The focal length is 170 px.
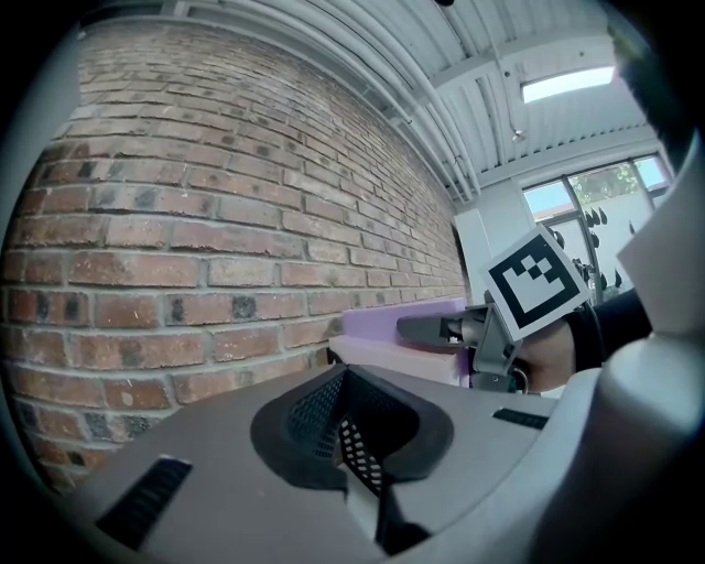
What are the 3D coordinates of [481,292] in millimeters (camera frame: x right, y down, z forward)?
(1303, 116, 1396)

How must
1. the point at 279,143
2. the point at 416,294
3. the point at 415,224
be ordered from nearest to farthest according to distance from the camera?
the point at 279,143, the point at 416,294, the point at 415,224

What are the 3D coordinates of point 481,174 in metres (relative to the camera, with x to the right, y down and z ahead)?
(2.352, -1.906, 2.207)

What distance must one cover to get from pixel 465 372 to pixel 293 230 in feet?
1.226

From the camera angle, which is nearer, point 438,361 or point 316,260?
point 438,361

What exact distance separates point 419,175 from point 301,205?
4.294ft

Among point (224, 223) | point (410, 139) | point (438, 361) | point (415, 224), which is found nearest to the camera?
point (438, 361)

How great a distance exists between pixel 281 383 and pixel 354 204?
0.518 m

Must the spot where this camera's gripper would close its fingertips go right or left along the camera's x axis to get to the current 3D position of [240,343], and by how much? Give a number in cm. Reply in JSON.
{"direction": "left", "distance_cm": 18.5}

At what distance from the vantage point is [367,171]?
0.605 m

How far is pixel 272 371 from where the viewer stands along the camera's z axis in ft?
0.835

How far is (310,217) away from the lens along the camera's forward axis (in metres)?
0.371

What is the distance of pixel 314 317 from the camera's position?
333mm

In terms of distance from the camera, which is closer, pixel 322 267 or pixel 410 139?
pixel 322 267

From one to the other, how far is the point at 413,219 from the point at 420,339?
2.649ft

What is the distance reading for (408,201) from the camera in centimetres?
84.7

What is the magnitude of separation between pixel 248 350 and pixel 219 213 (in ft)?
0.796

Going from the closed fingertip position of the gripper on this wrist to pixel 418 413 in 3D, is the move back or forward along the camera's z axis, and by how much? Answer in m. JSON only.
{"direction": "back", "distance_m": 0.058}

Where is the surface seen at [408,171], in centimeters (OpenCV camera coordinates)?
(40.8, -77.7, 101.7)

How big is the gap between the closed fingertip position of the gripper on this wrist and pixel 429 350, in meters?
0.114

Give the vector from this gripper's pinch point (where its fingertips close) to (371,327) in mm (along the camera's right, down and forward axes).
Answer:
(28, 26, 165)

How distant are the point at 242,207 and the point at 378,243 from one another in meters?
0.407

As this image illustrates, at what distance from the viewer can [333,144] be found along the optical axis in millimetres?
490

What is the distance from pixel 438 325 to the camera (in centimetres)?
15.6

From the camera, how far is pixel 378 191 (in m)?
0.627

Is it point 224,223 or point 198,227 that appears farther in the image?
point 224,223

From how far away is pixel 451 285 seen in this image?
1.131 metres
